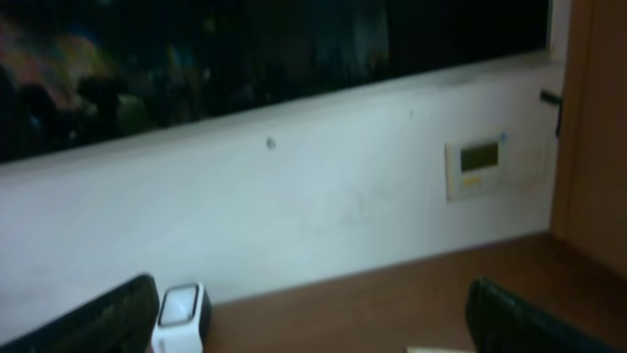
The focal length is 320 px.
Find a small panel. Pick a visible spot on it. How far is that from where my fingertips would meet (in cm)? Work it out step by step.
Where the fingertips would meet: at (309, 292), depth: about 9.5 cm
Small panel: at (475, 167), depth: about 65.0 cm
Forward = object depth - fingertip depth = 65.0 - 9.5 = 55.5 cm
Right of the fingertips: about 33.9 cm
Down from the fingertips: about -5.1 cm
Distance = sqrt(forward^2 + right^2 + down^2) = sqrt(55.5^2 + 33.9^2 + (-5.1)^2) = 65.2 cm
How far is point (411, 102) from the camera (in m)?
0.601
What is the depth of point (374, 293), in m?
0.643
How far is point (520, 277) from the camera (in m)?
0.606
